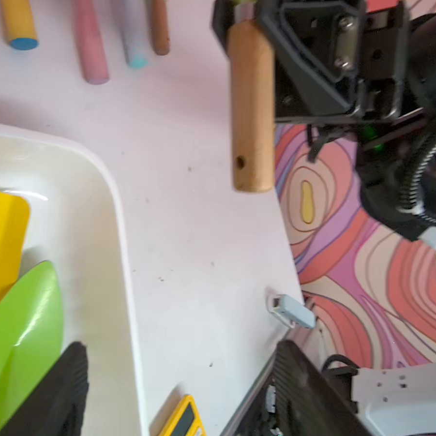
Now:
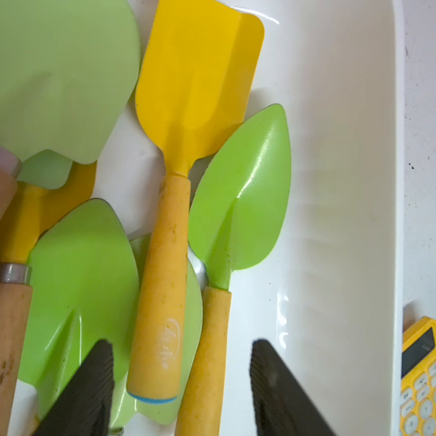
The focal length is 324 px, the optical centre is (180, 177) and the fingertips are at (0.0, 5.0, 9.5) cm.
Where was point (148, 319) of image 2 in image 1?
out of view
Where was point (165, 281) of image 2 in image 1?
out of view
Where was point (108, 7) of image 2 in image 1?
out of view
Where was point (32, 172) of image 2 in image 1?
out of view
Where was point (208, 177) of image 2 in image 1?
out of view
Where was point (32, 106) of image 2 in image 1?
out of view
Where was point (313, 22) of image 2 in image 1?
[70, 198]
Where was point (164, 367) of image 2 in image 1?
out of view
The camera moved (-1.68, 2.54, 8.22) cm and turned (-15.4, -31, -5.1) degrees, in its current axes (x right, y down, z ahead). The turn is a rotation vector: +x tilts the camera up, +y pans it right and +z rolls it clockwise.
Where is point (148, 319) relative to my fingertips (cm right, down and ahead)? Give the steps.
Same point in image 1: out of view, so can't triangulate
Depth by eye ≈ 15.2 cm
Right of the camera ≈ -1.5 cm
Down from the camera ≈ 6.2 cm
From the fingertips = (right, down, depth) - fingertips = (-1.5, 6.2, 15.2) - (0.0, 5.0, 9.5) = (-1.5, 1.2, 5.7) cm
Would the fingertips close on that exact spot? no
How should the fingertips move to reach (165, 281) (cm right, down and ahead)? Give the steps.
Same point in image 1: out of view, so can't triangulate
Depth by eye ≈ 15.8 cm
Right of the camera ≈ -0.7 cm
Down from the camera ≈ 4.8 cm
From the fingertips = (right, down, depth) - fingertips = (-0.7, 4.8, 15.8) - (0.0, 5.0, 9.5) = (-0.7, -0.2, 6.3) cm
Would the fingertips close on that exact spot? no
